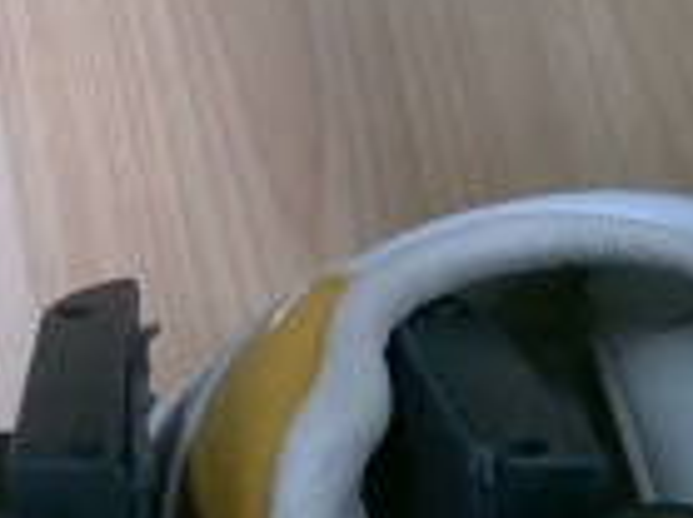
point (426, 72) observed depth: 16.1 cm
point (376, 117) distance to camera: 15.8 cm
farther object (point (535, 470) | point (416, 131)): point (416, 131)
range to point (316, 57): 15.9 cm
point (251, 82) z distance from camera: 15.6 cm
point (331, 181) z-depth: 15.4 cm
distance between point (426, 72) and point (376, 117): 1.0 cm
